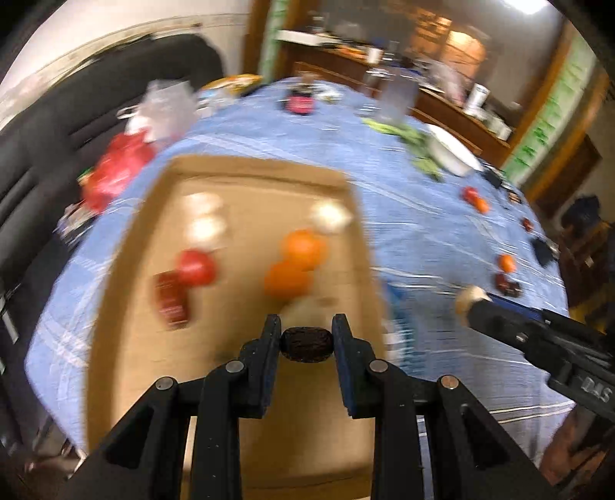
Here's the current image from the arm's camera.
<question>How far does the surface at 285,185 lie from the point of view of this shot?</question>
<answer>10.2 inches</answer>
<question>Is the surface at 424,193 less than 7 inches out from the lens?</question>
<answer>no</answer>
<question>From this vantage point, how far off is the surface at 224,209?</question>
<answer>9.0 inches</answer>
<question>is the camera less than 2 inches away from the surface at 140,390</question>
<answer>no</answer>
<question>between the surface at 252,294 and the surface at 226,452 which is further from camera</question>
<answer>the surface at 252,294</answer>
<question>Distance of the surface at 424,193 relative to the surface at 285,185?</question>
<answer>9.1 inches</answer>
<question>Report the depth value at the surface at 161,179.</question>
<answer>7.7 inches</answer>
